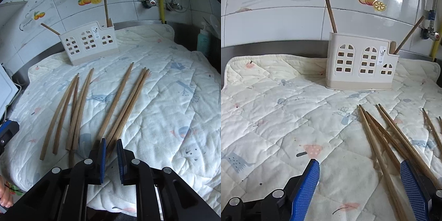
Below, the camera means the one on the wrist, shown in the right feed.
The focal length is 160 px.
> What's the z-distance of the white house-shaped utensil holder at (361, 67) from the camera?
39.0 centimetres.
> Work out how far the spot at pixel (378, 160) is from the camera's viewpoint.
20.1 centimetres.
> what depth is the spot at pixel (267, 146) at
21.3 centimetres.
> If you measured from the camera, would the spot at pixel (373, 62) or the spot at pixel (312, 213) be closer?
The spot at pixel (312, 213).
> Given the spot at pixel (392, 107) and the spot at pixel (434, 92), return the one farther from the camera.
The spot at pixel (434, 92).
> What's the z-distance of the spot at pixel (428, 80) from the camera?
55.7 centimetres.
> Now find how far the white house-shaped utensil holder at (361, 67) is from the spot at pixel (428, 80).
35.5 centimetres.
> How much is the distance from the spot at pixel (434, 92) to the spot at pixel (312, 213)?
54.4 centimetres.
